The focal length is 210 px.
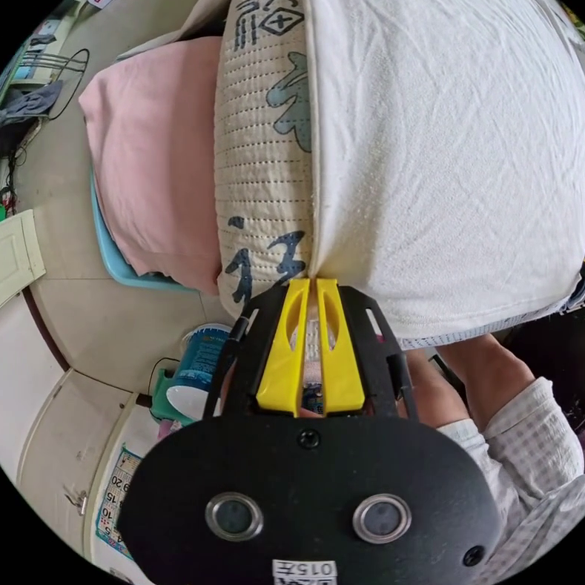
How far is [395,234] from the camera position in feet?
0.379

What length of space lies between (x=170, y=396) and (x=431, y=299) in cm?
72.4

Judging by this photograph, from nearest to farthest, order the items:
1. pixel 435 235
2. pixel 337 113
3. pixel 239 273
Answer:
pixel 337 113, pixel 435 235, pixel 239 273

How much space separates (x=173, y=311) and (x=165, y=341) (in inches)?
7.85

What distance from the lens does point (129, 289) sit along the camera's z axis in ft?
2.283

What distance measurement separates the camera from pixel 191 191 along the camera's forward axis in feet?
0.702

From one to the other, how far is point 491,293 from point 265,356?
7.99 inches

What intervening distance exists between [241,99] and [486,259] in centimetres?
21.9

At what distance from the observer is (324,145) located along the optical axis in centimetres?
9.7

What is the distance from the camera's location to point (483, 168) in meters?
0.091

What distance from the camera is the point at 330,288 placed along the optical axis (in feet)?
0.375

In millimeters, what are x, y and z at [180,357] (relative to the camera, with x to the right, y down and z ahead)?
(-511, 297, 858)

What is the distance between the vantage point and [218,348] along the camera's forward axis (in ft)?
2.161

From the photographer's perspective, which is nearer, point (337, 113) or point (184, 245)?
point (337, 113)

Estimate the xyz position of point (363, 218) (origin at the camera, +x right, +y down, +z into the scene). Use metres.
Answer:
(0.043, -0.045, 0.116)

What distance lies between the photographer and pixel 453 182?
0.098 m

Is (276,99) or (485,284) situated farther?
(485,284)

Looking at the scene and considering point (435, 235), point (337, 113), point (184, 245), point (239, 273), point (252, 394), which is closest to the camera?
point (252, 394)

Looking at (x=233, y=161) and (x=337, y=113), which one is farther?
(x=233, y=161)

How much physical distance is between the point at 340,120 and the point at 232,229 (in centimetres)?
10.7

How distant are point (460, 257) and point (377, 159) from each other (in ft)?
0.307

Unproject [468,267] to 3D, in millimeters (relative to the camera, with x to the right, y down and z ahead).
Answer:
(135, -17, 123)

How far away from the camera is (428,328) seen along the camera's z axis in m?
0.143
